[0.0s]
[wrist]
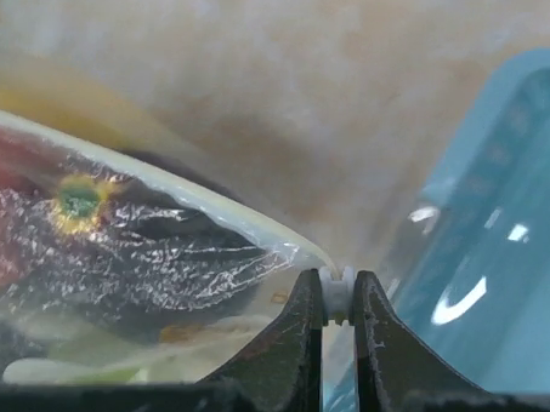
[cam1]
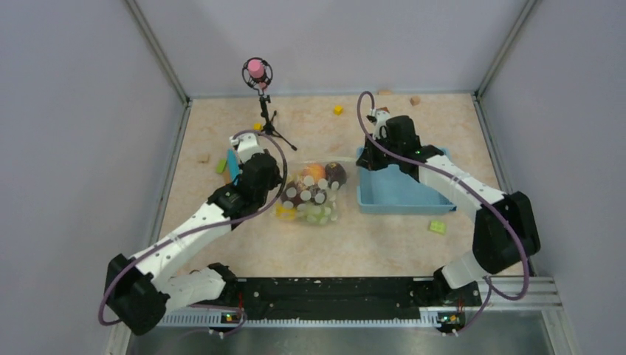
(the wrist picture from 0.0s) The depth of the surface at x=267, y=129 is 0.305 m.
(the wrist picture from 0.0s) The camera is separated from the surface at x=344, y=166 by 0.282 m.
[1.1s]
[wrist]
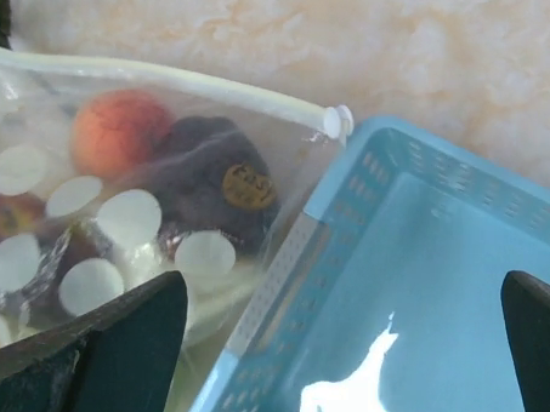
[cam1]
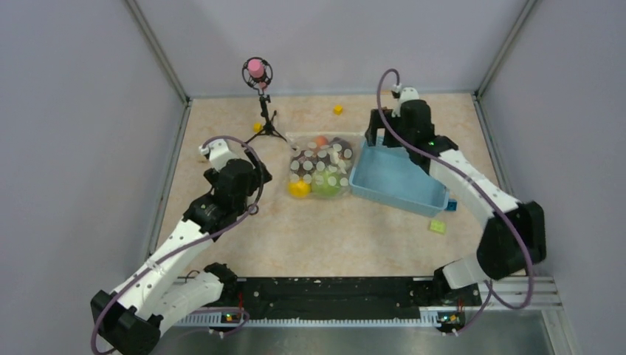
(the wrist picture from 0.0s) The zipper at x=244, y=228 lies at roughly 0.146 m from the camera.
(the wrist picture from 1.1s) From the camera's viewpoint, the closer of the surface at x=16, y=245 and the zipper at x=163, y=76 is the surface at x=16, y=245.
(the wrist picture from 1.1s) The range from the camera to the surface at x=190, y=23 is 0.415 m.
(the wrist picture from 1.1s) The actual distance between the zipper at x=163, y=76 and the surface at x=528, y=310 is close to 0.259 m.
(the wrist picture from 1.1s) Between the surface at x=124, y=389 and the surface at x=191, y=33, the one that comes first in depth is the surface at x=124, y=389.
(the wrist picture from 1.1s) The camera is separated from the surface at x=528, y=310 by 0.119 m.
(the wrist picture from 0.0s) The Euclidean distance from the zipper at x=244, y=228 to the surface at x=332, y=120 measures 0.155 m.
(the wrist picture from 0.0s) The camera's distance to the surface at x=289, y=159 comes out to 0.299 m.
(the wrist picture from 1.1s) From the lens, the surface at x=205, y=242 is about 0.265 m away.
